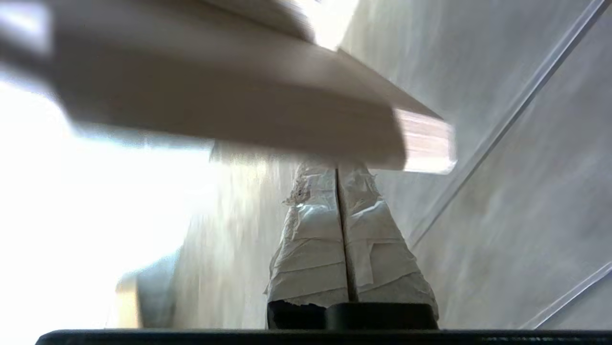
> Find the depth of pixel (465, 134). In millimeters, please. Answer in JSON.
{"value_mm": 200}
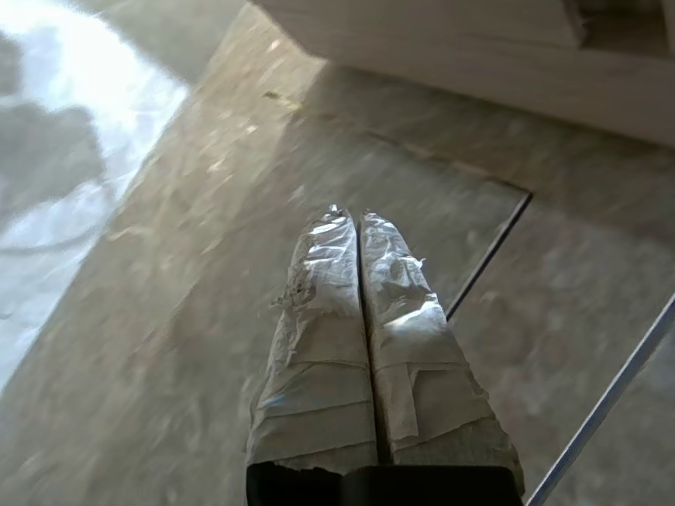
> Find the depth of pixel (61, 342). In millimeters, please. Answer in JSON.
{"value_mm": 545}
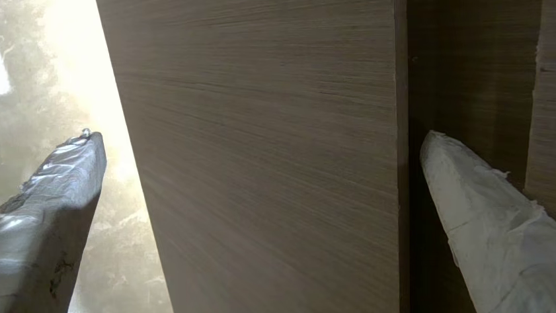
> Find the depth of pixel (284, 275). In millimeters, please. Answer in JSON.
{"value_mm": 194}
